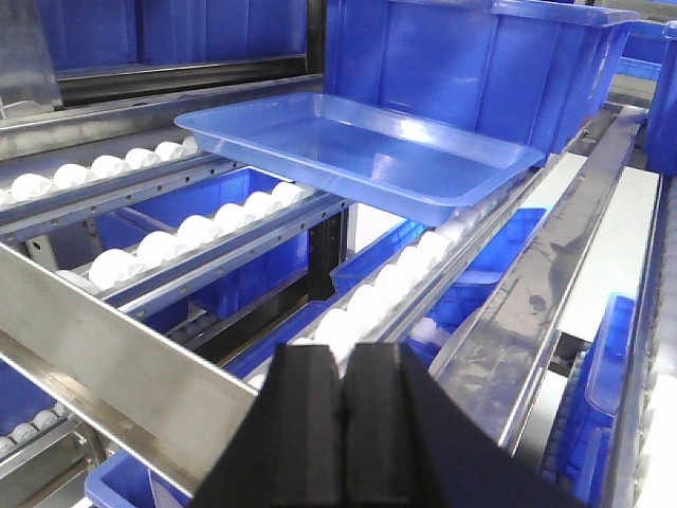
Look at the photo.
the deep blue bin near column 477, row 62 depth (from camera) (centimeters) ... 60
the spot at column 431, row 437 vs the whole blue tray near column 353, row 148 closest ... spot at column 431, row 437
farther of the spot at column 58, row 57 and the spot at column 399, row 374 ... spot at column 58, row 57
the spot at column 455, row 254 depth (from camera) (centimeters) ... 42
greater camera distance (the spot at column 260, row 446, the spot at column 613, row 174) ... spot at column 613, row 174
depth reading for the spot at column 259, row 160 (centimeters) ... 50
